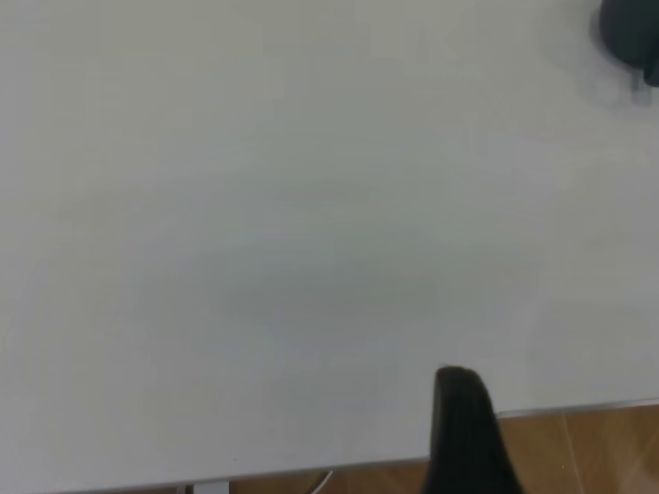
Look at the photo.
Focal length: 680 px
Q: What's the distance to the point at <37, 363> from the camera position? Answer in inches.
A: 19.1
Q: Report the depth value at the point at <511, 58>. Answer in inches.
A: 23.3
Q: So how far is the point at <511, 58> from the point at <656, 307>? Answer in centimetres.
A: 24.6
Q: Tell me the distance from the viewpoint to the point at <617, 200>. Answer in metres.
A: 0.528
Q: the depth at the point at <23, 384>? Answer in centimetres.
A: 48.0
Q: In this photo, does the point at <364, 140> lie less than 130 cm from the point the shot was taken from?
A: Yes
